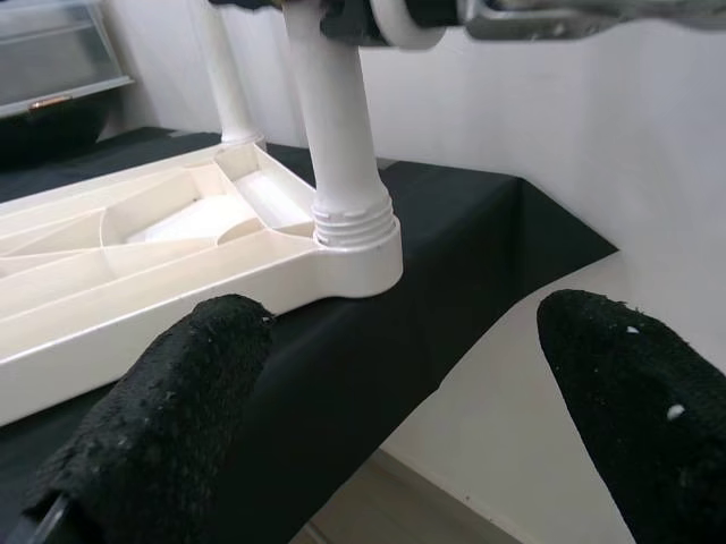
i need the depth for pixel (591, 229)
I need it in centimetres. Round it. about 43 cm
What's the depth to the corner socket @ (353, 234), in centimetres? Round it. about 31 cm
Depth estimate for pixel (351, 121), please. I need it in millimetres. about 280 mm
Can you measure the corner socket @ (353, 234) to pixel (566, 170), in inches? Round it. about 9 in
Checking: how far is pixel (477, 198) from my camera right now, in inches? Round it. about 17 in
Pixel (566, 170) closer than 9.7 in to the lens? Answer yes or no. no
